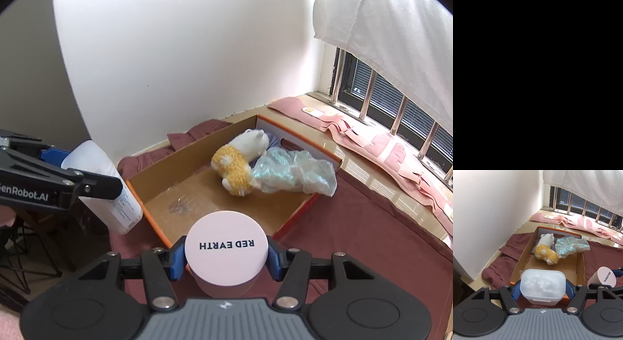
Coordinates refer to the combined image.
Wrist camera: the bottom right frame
| the frosted white plastic container at (x=542, y=285) measured width | 6.1 cm |
| estimated depth of the open cardboard box at (x=523, y=259) | 37.0 cm |
| nearer the camera, the frosted white plastic container at (x=542, y=285) or the maroon cloth at (x=606, y=257) | The frosted white plastic container |
